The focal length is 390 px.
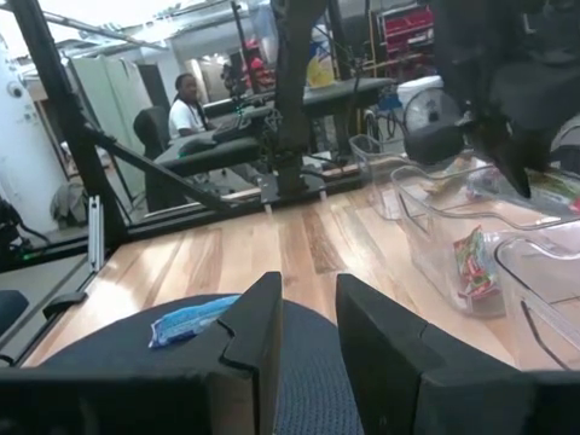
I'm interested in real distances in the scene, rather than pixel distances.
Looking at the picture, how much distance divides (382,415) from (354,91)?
4.727ft

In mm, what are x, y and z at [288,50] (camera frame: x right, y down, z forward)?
(-4, -249, 586)

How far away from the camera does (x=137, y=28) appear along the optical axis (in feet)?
12.503

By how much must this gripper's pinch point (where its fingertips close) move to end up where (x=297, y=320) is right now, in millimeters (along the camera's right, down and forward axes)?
(2, 88, 298)

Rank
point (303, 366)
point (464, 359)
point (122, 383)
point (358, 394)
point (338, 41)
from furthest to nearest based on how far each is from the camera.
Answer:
point (338, 41) → point (303, 366) → point (358, 394) → point (464, 359) → point (122, 383)

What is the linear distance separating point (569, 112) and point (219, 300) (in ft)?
1.218

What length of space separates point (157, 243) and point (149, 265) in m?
0.101

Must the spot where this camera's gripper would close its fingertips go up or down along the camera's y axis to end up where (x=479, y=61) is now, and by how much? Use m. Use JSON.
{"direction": "up", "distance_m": 0.150}

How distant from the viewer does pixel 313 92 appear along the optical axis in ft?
4.653

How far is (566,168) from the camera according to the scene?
24.35 inches

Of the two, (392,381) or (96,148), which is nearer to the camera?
(392,381)

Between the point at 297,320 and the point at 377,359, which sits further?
the point at 297,320

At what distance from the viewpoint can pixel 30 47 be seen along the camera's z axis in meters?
0.638

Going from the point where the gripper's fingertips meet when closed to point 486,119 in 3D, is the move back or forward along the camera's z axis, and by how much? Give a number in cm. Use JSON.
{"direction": "forward", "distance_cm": 24.5}

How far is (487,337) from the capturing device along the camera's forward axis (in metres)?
0.334

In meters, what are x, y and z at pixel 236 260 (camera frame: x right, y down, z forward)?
(-0.082, 0.065, 0.589)

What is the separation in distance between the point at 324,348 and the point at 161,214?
1.944ft

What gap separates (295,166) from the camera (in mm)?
754

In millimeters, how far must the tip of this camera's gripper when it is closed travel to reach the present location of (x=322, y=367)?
255

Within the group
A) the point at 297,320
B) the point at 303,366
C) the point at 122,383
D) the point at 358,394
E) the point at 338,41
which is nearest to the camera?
the point at 122,383

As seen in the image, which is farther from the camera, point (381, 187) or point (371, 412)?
point (381, 187)

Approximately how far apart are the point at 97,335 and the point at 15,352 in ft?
0.377

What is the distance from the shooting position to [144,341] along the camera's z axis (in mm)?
432

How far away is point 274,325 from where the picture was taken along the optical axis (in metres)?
0.083

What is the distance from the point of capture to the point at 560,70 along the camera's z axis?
30.0cm

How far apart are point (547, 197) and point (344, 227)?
0.930ft

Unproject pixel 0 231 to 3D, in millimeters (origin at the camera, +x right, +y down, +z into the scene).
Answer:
(-596, 28, 773)
